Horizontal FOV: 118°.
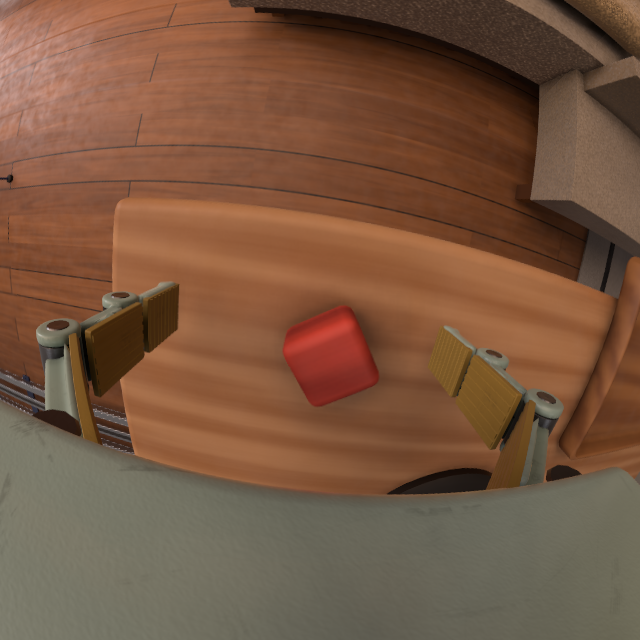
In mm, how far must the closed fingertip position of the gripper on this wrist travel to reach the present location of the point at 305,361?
22

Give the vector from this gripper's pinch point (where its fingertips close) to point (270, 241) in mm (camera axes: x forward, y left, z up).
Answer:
(19, 29, 62)

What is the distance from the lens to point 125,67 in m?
0.737

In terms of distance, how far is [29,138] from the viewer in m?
0.774

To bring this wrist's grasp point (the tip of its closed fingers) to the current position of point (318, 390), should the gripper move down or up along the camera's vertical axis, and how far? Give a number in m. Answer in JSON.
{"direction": "down", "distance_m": 0.043}

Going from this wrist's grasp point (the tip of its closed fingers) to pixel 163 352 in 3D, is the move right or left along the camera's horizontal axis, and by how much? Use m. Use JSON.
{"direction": "left", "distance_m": 0.129}

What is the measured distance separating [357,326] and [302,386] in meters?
0.056

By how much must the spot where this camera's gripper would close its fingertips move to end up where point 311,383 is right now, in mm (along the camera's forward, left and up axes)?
(6, -2, -38)

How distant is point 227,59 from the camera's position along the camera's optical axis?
30.35 inches

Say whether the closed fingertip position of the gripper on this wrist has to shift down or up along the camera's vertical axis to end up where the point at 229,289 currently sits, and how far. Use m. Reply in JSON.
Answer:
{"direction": "up", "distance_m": 0.028}

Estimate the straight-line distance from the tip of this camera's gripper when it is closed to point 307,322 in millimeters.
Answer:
25

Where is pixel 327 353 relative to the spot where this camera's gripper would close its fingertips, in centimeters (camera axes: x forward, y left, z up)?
(-0.1, -1.2, -1.7)

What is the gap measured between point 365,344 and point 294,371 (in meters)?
0.050

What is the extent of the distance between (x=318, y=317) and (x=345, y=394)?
0.058m

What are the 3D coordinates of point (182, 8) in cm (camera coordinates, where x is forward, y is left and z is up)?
(66.6, 52.7, 119.4)

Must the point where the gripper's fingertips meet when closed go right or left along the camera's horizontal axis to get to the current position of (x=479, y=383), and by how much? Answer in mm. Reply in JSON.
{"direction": "right", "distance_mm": 91}

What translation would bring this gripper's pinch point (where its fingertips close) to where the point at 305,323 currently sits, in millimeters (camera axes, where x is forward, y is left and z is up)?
(25, 3, 2)

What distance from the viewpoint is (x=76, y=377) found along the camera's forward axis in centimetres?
7.2

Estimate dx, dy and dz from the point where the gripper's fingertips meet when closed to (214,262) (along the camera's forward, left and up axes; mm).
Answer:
(22, 72, 48)

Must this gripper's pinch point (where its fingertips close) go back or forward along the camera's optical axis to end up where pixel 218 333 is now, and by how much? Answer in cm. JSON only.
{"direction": "forward", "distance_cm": 4.1}
